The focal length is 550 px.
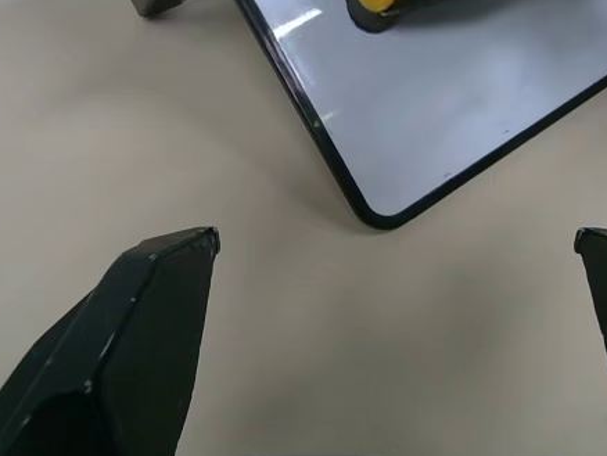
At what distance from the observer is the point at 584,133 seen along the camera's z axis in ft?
0.715

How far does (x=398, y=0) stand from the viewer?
0.576ft

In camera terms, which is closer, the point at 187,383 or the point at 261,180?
the point at 187,383

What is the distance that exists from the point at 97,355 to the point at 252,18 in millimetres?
144

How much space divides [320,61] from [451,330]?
10.0 centimetres

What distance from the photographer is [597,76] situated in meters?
0.213

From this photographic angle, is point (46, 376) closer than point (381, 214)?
Yes

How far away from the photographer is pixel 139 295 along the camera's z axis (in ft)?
0.234

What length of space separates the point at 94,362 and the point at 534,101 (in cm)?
19.3

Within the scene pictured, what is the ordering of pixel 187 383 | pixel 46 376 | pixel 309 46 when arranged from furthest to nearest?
pixel 309 46 → pixel 187 383 → pixel 46 376

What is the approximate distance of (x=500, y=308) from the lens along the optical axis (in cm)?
17.5

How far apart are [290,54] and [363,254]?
0.242ft

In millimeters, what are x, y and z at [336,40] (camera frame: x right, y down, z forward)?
(11, -65, 186)

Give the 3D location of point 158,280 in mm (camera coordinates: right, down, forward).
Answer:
(-19, 7, 76)

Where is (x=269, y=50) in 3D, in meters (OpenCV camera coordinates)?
(-0.011, -0.060, 0.182)

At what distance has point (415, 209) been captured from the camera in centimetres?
19.2

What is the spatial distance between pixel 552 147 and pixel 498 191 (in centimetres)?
3.5

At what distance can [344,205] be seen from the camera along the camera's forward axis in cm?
20.8

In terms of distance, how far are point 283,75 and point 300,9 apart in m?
0.024

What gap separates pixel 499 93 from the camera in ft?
0.661

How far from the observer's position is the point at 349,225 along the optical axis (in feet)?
0.664

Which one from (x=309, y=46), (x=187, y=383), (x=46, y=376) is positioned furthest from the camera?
(x=309, y=46)
